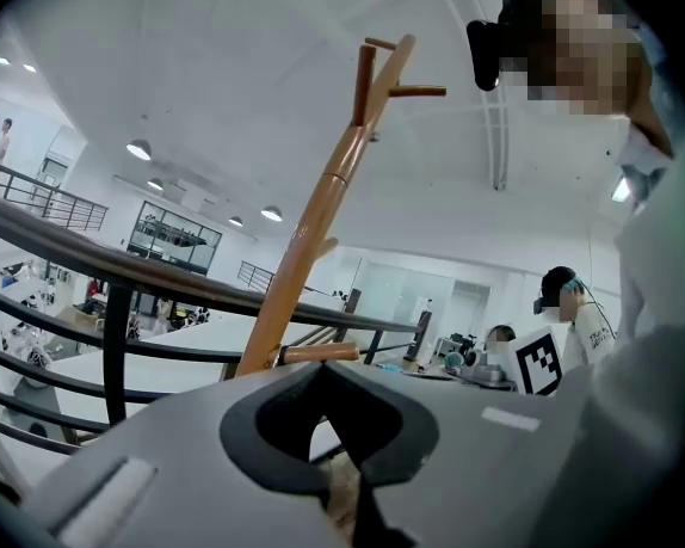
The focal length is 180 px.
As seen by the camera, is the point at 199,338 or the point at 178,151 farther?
the point at 178,151

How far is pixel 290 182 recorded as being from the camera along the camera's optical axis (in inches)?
150.94

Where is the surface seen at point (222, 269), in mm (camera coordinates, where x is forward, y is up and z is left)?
(5711, 169, 4327)

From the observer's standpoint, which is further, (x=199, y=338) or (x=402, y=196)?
(x=402, y=196)

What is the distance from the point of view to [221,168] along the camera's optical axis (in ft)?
11.66

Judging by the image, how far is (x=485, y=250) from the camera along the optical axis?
222.1cm

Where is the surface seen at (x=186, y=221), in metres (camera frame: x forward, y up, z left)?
(4.610, 1.765, 5.127)

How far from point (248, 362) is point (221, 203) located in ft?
20.71

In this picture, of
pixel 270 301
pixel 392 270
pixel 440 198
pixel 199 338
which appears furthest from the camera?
pixel 392 270

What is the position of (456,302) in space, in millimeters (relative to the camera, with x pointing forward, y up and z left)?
(3969, -680, -2725)

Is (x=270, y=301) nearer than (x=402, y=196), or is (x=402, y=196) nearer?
(x=270, y=301)

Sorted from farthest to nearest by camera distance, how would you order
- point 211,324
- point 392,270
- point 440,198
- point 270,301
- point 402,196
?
point 392,270 > point 402,196 > point 440,198 > point 211,324 > point 270,301

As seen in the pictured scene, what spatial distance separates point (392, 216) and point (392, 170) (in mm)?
837

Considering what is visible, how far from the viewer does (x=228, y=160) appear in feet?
10.65

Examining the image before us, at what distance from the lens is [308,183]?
3784mm

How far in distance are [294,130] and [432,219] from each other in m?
2.70

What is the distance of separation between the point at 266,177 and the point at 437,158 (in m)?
3.60

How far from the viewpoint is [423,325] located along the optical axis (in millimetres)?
2554

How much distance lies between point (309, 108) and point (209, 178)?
12.517 feet

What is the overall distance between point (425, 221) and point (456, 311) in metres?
2.46

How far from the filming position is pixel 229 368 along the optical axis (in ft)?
5.91

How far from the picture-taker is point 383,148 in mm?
2520

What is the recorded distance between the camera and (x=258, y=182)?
13.078ft
